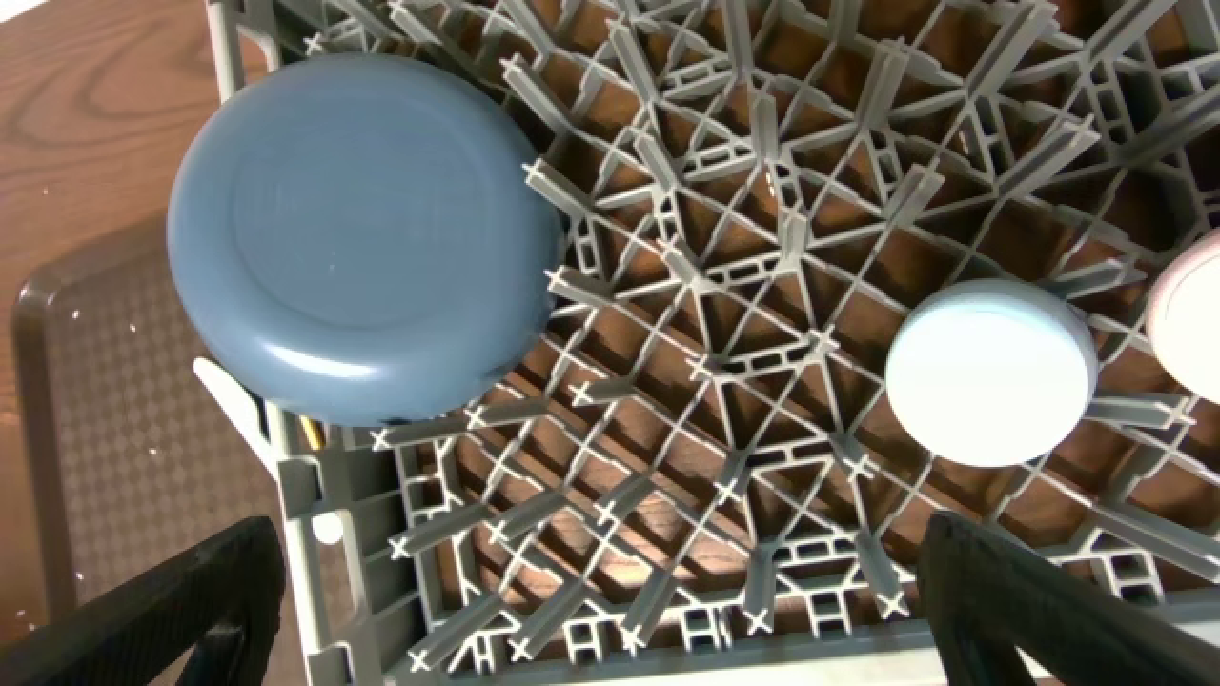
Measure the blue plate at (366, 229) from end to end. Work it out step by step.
Real size: about 18.2 cm
Edge pixels: (168, 240), (557, 240)
Size in pixels = 557 - 168 = 389 px
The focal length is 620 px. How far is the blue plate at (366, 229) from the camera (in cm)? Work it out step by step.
Depth = focal length * real size / size in pixels = 620 * 18.2 / 389 = 29.0 cm
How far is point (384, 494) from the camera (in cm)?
37.0
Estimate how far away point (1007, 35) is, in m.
0.261
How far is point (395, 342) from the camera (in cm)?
28.4
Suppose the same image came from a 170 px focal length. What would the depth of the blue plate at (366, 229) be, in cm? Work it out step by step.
Depth = focal length * real size / size in pixels = 170 * 18.2 / 389 = 8.0 cm
